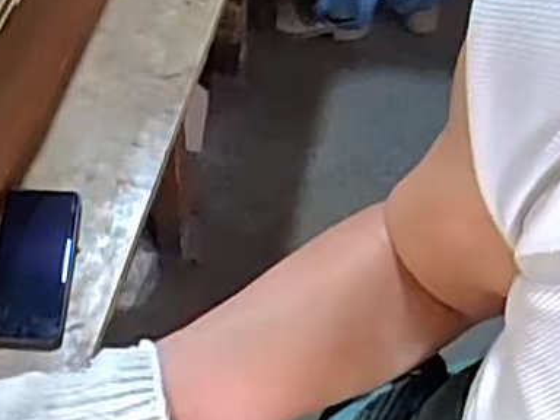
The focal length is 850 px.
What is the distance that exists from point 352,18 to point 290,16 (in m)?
0.155

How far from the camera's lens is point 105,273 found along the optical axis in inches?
31.49

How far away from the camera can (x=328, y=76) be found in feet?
6.821

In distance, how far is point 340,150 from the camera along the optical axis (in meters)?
1.699

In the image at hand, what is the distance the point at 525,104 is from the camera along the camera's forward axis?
248 millimetres

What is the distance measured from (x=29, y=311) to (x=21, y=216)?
0.330 ft

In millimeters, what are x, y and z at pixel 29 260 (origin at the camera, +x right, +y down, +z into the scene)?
(-239, 49, 788)

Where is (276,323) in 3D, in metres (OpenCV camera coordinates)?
(-0.002, 0.054, 0.412)

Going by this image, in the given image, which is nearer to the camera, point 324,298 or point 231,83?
point 324,298

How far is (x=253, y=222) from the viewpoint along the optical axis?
1.599 metres

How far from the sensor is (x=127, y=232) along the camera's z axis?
82.9 centimetres

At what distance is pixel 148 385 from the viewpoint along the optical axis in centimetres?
36.4

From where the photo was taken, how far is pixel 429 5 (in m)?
2.006

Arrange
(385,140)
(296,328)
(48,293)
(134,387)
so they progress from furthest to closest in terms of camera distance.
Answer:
(385,140), (48,293), (296,328), (134,387)

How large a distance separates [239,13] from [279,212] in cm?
43.5

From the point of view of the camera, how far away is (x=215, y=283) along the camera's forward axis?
1.566 meters

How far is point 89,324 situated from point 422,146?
3.830 ft

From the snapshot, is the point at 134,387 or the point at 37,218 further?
the point at 37,218

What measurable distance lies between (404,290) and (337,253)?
0.131 feet

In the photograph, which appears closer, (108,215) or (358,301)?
(358,301)

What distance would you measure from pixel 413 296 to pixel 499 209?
5.83 inches

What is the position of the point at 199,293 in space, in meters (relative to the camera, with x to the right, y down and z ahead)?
(-0.149, 0.153, 1.548)

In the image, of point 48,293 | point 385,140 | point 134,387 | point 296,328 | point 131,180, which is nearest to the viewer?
point 134,387
